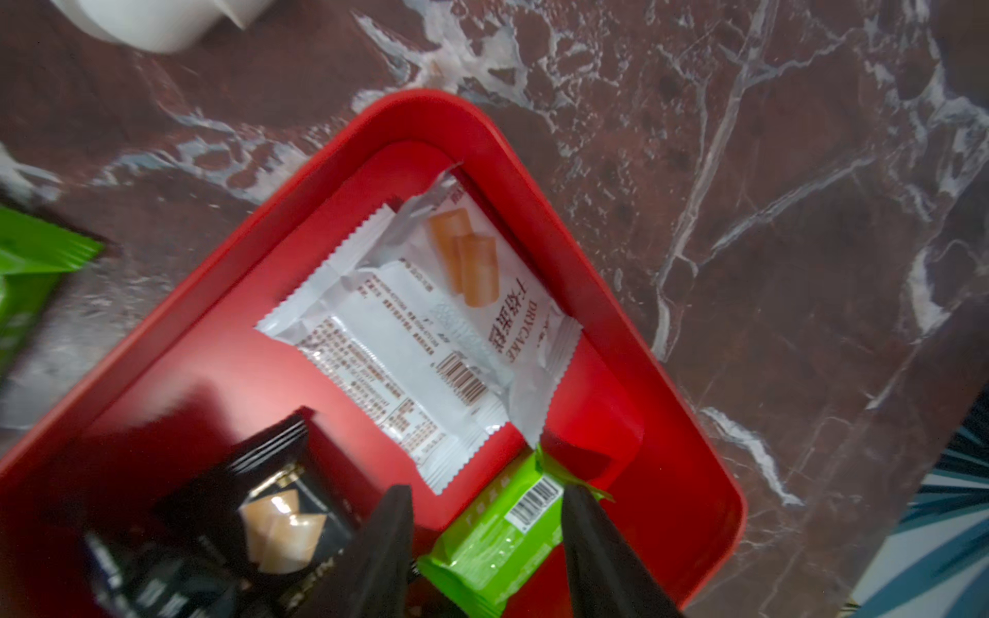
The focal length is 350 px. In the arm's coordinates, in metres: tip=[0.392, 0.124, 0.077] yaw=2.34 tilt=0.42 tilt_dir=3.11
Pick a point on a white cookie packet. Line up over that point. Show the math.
White cookie packet: at (423, 343)
Spot straight below the gripper: (453, 421)
Gap right in the picture ≈ -0.012 m
Gap up in the picture ≈ 0.031 m
Picture right, in the arm's axes = (cos(yaw), sin(yaw)) = (cos(2.34), sin(2.34)) = (-0.696, 0.718)
Picture up, in the arm's axes = (-sin(yaw), cos(yaw)) = (-0.718, -0.696)
Move = gap right · picture right + gap up · picture up = -0.012 · (-0.696, 0.718) + 0.031 · (-0.718, -0.696) = (-0.014, -0.030) m
New position = tip + move = (0.392, 0.124) + (-0.014, -0.030) = (0.378, 0.094) m
Length of the move = √((-0.014)² + (-0.030)²) = 0.033 m
Lined up before moving (within 0.02 m)? 0.033 ≥ 0.02, so no
